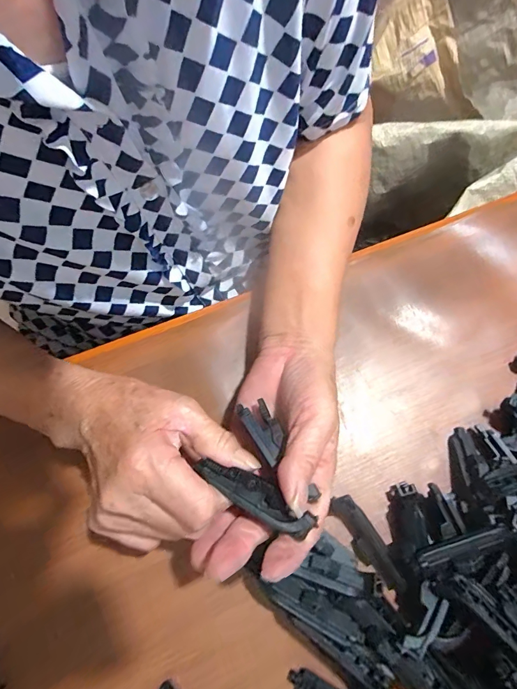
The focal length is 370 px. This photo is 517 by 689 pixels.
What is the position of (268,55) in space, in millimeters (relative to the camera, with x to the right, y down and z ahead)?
(6, -163, 208)

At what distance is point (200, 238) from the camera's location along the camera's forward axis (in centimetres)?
29.7

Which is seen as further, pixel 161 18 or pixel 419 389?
pixel 419 389

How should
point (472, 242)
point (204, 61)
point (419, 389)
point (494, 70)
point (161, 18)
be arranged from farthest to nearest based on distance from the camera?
point (494, 70), point (472, 242), point (419, 389), point (204, 61), point (161, 18)

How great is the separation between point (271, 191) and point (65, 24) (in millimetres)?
172

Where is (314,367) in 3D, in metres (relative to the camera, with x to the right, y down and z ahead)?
(0.037, 0.015, 0.244)

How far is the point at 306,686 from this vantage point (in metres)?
0.240

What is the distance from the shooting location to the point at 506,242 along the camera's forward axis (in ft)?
1.204

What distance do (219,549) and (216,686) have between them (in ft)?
0.426

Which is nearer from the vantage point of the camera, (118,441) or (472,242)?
(118,441)

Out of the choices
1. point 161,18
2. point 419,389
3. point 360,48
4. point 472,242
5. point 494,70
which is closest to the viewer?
point 161,18

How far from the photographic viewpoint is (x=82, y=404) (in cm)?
23.3

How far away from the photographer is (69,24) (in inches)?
5.54

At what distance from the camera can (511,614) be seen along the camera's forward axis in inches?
8.82

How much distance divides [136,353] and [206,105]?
21.4 cm

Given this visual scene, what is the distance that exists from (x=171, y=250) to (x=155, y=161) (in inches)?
3.26

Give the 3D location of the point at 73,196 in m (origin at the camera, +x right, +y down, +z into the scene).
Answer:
(-0.110, -0.088, 0.220)

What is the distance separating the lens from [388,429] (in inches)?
12.17

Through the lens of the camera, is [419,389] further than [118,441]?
Yes

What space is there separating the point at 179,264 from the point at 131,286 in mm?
43

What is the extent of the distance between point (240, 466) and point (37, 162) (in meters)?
0.199

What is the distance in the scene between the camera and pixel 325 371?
0.800 feet

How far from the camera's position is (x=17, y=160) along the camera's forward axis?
0.627 ft
